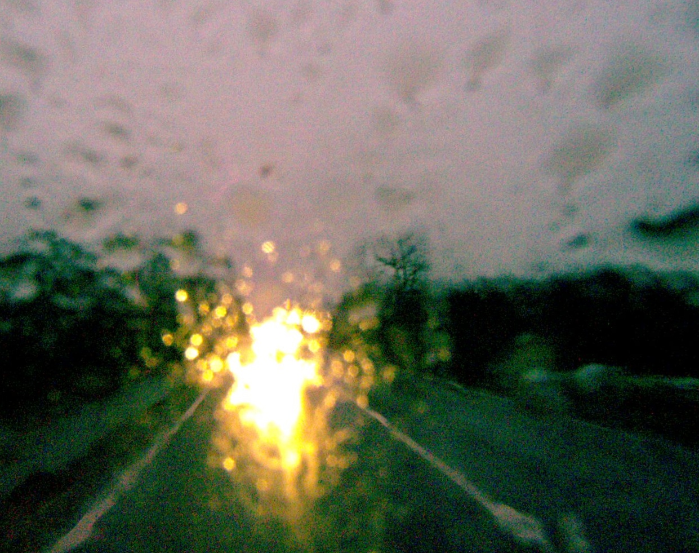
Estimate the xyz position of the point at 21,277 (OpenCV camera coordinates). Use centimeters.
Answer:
(-4167, -8, 5914)

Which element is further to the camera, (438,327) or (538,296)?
(538,296)

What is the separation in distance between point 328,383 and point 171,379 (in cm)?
732

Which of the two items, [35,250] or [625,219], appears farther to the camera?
[35,250]

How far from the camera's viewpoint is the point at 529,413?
1086 centimetres

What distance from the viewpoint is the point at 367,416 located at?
9526 mm

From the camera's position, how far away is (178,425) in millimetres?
8501

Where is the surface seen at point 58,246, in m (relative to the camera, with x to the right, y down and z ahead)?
(-35.55, -3.79, 58.11)

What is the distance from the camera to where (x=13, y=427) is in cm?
919

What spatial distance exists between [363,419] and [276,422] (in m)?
1.59

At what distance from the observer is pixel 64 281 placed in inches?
2652

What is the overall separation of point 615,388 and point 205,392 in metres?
17.6

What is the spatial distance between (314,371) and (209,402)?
8.55 meters

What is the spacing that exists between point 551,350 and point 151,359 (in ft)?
80.3

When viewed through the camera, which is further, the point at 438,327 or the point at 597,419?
the point at 438,327

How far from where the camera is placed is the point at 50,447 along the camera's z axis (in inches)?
294

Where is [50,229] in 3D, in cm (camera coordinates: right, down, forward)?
(-3694, -595, 5885)

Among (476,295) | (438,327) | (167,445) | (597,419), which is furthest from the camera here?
(476,295)

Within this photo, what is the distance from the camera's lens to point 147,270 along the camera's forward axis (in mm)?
51378

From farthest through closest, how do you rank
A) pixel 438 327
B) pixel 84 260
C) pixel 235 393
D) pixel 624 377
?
pixel 84 260 → pixel 438 327 → pixel 624 377 → pixel 235 393

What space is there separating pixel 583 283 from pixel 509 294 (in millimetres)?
6179

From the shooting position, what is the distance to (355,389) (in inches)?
547

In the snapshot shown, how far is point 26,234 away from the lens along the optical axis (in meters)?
57.0
